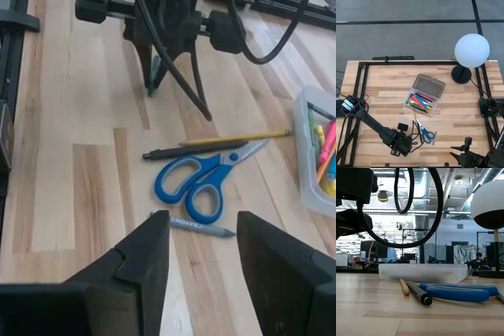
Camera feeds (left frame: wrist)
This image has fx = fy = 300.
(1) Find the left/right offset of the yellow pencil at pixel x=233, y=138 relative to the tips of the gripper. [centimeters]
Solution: 6.3 centimeters right
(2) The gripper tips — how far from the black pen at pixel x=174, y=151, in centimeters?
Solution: 23.2 centimeters
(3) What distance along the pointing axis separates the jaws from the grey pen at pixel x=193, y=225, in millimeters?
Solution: 159 millimeters
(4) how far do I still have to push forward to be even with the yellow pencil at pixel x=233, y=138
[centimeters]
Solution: 27.9 centimeters
